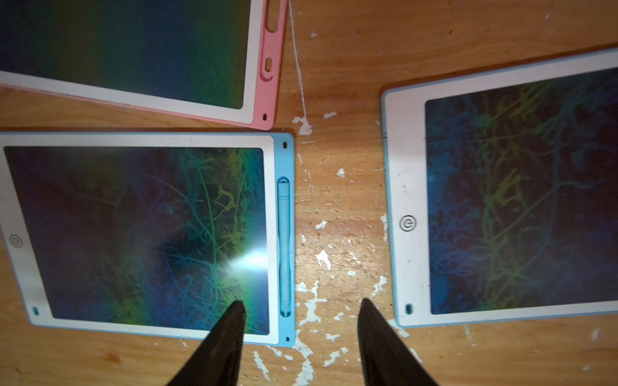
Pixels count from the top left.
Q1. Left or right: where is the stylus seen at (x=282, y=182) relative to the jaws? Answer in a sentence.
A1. To center on the stylus seen at (x=282, y=182), the arm must translate left.

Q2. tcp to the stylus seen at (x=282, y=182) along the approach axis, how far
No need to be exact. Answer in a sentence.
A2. Ignoring sideways offset, the stylus seen at (x=282, y=182) is ahead of the fingertips along the tool axis by 10 cm.

